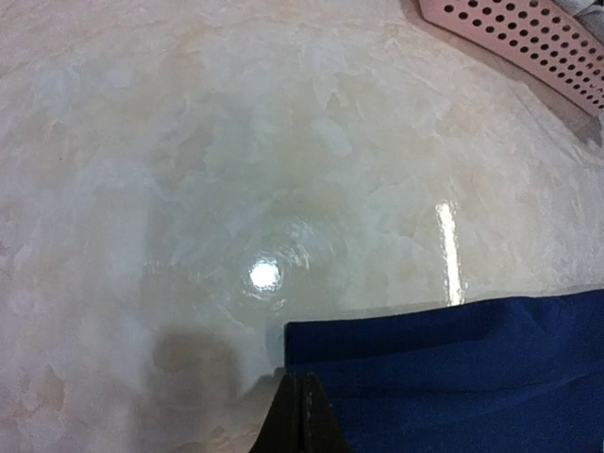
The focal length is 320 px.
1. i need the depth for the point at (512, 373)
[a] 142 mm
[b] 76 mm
[a]
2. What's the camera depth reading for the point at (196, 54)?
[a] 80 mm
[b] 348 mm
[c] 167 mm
[c]
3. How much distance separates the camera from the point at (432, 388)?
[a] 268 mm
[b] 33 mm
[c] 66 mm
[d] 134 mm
[d]
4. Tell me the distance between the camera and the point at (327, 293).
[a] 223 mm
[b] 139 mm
[b]
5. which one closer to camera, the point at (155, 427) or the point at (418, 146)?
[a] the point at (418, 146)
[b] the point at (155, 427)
[b]
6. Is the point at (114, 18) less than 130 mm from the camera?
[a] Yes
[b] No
[b]
